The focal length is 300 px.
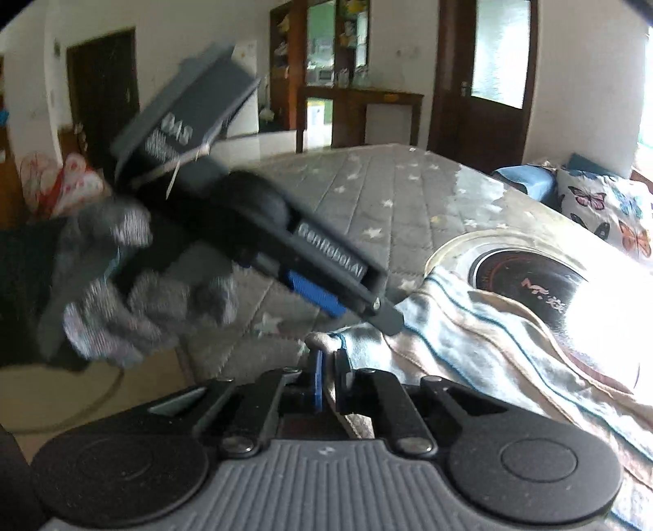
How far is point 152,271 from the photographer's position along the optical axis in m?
0.118

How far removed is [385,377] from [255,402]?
4.3 centimetres

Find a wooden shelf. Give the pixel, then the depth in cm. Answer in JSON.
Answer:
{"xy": [346, 51], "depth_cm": 273.2}

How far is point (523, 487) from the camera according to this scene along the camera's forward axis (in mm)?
37

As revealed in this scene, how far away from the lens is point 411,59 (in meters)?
2.041

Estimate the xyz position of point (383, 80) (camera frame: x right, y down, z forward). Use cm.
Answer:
(54.3, -192.3, 238.2)

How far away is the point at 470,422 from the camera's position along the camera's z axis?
0.060 m

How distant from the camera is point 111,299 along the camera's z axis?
106mm

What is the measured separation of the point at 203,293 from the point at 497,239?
0.396m

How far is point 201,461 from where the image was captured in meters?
0.048

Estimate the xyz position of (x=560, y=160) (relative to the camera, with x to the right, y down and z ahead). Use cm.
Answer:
(150.8, -78.9, 139.6)

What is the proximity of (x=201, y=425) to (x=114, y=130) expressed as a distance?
4.808 metres

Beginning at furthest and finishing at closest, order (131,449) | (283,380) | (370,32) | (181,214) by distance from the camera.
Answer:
(370,32) > (181,214) > (283,380) > (131,449)

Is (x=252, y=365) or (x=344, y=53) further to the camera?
(x=344, y=53)

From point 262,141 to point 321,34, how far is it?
191.4cm

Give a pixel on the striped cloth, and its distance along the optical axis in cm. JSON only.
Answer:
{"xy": [469, 327], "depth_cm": 22.8}

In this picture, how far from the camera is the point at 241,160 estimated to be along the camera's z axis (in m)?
3.088

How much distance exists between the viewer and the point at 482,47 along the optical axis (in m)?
1.685

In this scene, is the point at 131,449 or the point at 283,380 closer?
the point at 131,449
